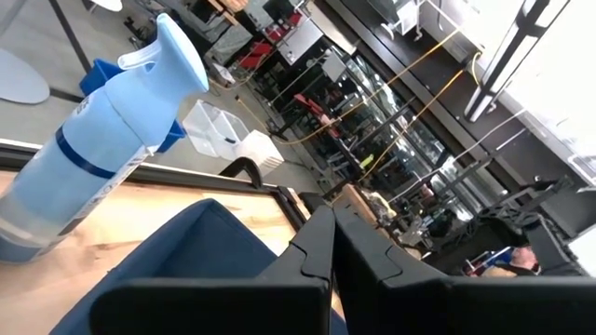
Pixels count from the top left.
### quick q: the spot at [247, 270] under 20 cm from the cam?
No

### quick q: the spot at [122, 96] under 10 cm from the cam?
No

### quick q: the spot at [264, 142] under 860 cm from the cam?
Yes

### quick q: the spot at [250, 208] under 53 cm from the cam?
No

